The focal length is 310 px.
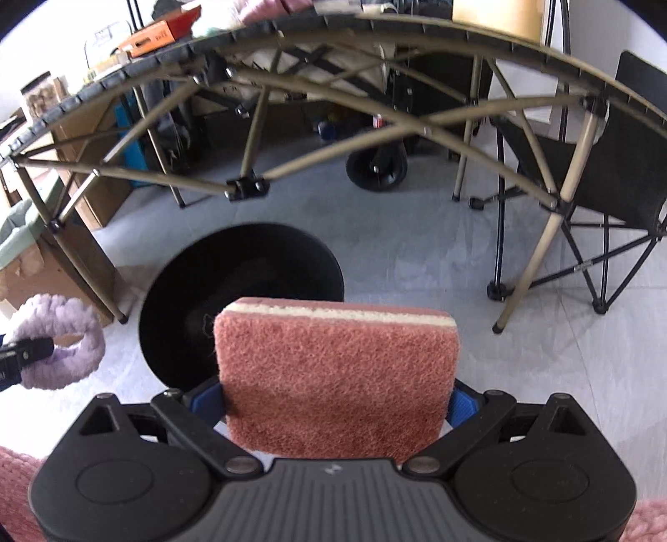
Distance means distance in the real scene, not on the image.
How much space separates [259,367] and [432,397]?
63mm

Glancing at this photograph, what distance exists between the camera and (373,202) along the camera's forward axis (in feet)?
2.610

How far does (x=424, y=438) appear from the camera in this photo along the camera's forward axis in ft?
0.354

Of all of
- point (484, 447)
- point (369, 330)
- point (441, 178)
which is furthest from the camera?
point (441, 178)

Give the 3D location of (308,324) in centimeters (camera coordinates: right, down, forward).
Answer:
(-0.9, 0.8, 10.2)

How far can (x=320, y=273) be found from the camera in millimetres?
343

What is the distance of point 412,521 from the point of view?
0.132ft

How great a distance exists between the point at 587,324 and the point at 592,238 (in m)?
0.370

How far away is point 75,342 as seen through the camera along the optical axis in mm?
575

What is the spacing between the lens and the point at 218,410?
10.7cm

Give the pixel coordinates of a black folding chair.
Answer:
[605,179]

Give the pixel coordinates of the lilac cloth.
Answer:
(63, 342)

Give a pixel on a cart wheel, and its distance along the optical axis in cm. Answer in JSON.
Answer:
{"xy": [377, 169], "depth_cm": 75.2}

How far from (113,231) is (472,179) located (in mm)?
1189

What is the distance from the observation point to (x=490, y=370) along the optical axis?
1.658 feet

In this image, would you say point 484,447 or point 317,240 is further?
point 317,240

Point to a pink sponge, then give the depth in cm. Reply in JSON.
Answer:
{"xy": [338, 375], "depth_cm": 10.5}

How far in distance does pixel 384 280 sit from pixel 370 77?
0.503 meters

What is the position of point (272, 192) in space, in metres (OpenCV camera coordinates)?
(-0.182, -0.314, 0.854)

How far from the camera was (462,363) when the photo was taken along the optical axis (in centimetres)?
51.9

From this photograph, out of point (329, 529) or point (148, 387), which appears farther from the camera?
point (148, 387)
